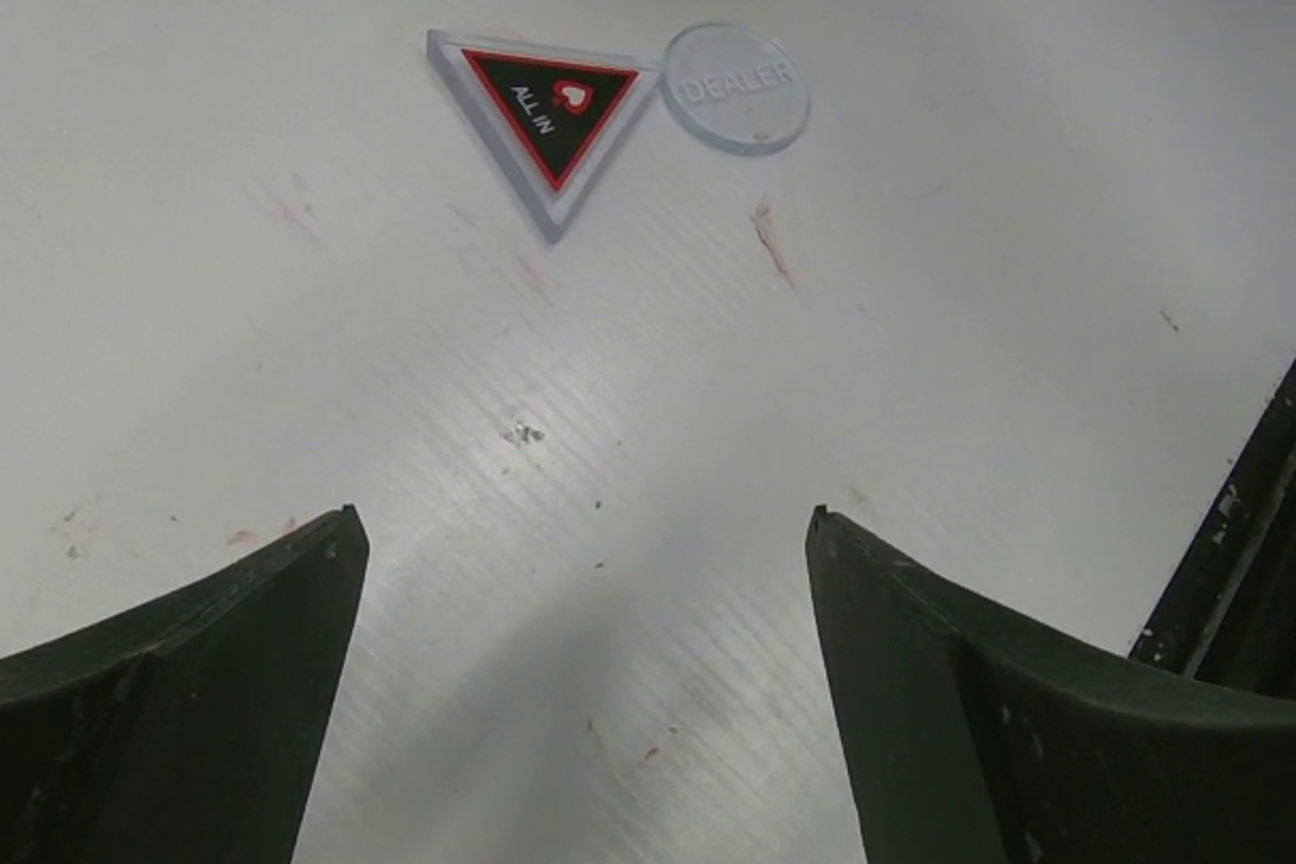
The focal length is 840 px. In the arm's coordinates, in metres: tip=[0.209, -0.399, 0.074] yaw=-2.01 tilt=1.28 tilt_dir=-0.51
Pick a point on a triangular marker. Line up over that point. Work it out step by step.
Triangular marker: pixel (554, 109)
Going straight down, the gripper lands at: (533, 598)
Offset right in the picture ≈ -0.002 m
Offset up in the picture ≈ 0.137 m
Picture right, in the arm's axes = (cos(yaw), sin(yaw)) = (cos(-2.01), sin(-2.01)) = (-0.425, -0.905)
Picture up, in the arm's axes = (-sin(yaw), cos(yaw)) = (0.905, -0.425)
Move = offset right × picture right + offset up × picture up = -0.002 × (-0.425, -0.905) + 0.137 × (0.905, -0.425) = (0.125, -0.056) m
Goal = tip + move = (0.209, -0.399) + (0.125, -0.056) = (0.334, -0.455) m
Length of the move = √(0.125² + (-0.056)²) = 0.137 m
Already lined up (within 0.02 m)? 0.137 ≥ 0.02, so no
